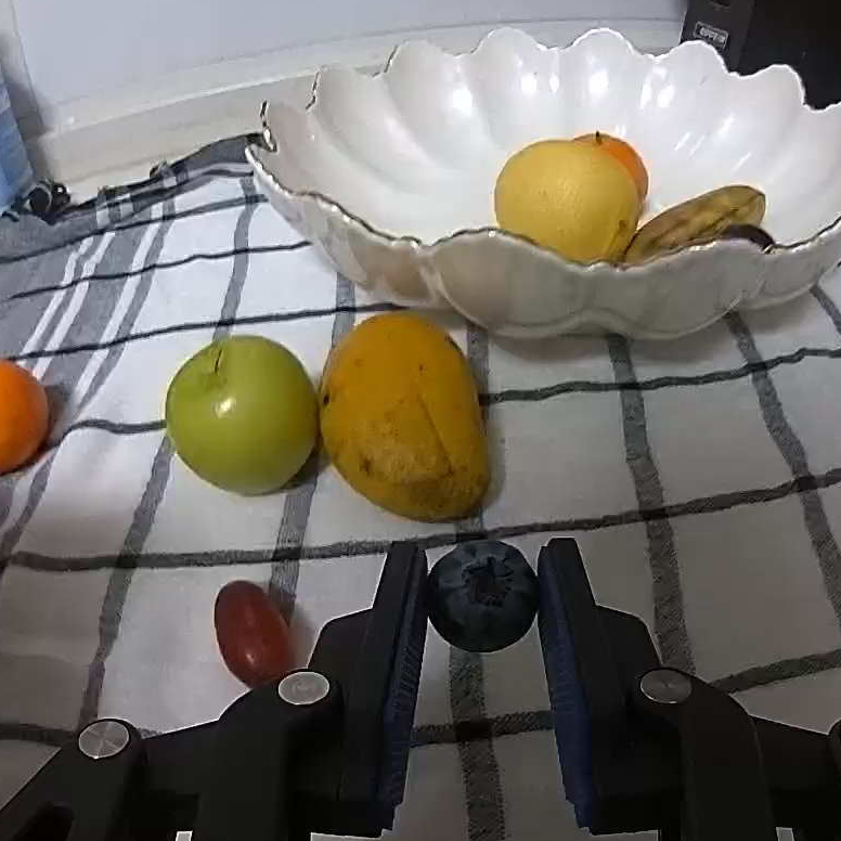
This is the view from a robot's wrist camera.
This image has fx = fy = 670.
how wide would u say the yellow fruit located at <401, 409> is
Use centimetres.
Looks like 4.7 cm.

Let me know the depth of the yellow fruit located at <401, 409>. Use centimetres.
Somewhere near 18.9 cm.

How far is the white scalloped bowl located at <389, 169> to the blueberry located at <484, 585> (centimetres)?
roughly 28.4 cm

